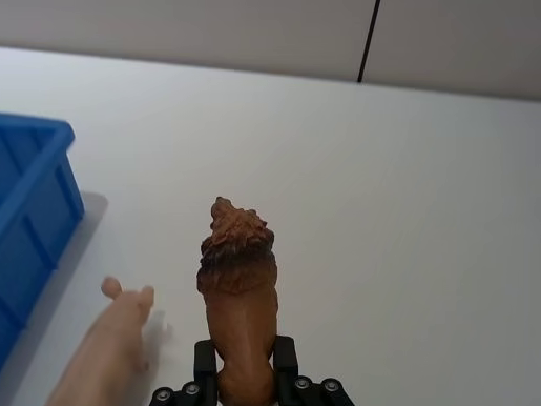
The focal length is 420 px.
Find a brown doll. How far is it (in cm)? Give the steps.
Location: (236, 293)
Edges: (206, 316), (276, 316)
Size in pixels = 276 - 206 = 70 px
Physical size ~ 2.9 cm
Distance from the camera = focal length * physical size / size in pixels = 420 * 2.9 / 70 = 17.4 cm
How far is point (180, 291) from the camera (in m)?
0.270
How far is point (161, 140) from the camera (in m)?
0.384
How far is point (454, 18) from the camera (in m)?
0.397
